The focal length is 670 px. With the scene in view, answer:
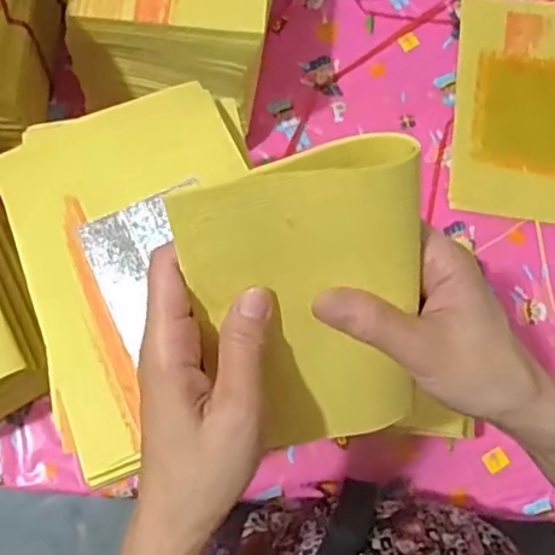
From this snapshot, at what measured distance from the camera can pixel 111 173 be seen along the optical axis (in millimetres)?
464

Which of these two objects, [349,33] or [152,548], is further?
[349,33]

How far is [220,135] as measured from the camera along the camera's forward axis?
473 mm

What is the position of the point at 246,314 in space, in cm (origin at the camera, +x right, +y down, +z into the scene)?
(-1.4, 1.6, 30.3)

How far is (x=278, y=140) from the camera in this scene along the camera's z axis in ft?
2.26

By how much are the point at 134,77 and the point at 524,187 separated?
40.8 centimetres

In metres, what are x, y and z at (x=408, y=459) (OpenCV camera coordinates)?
(0.120, 0.164, 0.637)

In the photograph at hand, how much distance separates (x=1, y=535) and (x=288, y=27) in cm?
109.4

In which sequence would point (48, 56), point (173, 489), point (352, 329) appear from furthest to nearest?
point (48, 56) > point (352, 329) > point (173, 489)

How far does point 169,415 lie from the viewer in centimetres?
28.5

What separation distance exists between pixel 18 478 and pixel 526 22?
2.283 ft

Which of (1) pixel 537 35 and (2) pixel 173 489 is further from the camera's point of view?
(1) pixel 537 35

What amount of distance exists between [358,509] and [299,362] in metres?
0.20

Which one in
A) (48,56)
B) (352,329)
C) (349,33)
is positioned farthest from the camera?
(349,33)

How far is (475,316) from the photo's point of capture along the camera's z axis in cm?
32.1

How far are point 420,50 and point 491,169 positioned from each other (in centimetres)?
15.7

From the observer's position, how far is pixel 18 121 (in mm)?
570

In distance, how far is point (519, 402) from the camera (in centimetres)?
31.8

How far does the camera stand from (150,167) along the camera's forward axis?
1.535 ft

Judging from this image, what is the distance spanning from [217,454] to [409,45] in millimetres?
574

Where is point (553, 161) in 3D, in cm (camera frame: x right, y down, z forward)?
(29.0, -12.4, 70.9)

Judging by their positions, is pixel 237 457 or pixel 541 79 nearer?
pixel 237 457

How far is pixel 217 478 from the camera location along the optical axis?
28.7 cm
